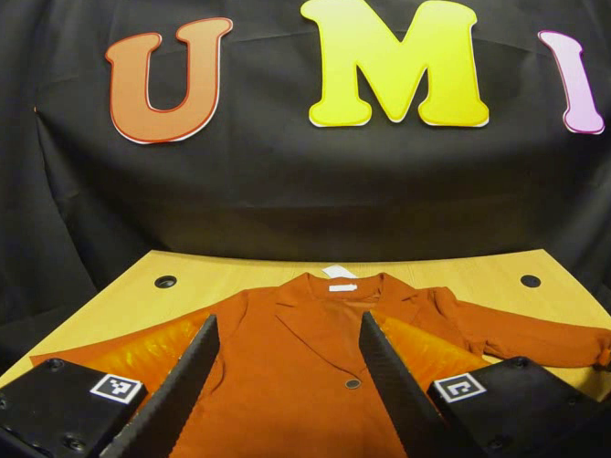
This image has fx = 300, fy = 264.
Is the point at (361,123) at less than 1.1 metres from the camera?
Yes.
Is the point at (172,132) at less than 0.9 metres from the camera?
Yes.
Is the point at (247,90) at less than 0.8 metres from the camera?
Yes.
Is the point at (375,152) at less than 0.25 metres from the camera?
No.
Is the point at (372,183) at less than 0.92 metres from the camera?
Yes.
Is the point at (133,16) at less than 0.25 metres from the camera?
No.
